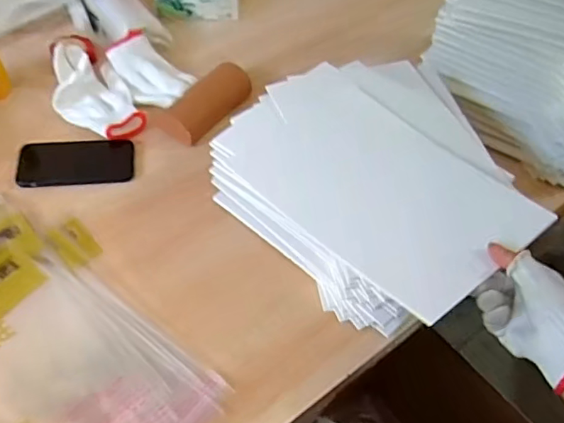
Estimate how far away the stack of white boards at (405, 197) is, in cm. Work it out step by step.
Edges: (272, 84), (460, 302)
Real size across the view ~ 35.1 cm
Size in pixels = sqrt((460 - 272)**2 + (302 - 84)**2) = 288 px
Focal length ~ 530 px
Depth = focal length * real size / size in pixels = 530 * 35.1 / 288 = 64.6 cm
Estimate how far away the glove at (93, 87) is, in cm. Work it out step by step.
Edges: (60, 37), (131, 139)
Real size across the view ~ 18.4 cm
Size in pixels = sqrt((131 - 60)**2 + (139 - 37)**2) = 124 px
Depth = focal length * real size / size in pixels = 530 * 18.4 / 124 = 78.6 cm
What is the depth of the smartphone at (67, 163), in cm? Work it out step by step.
Edges: (16, 166), (135, 160)
Real size across the view ~ 16.0 cm
Size in pixels = sqrt((135 - 16)**2 + (166 - 160)**2) = 119 px
Depth = focal length * real size / size in pixels = 530 * 16.0 / 119 = 71.3 cm
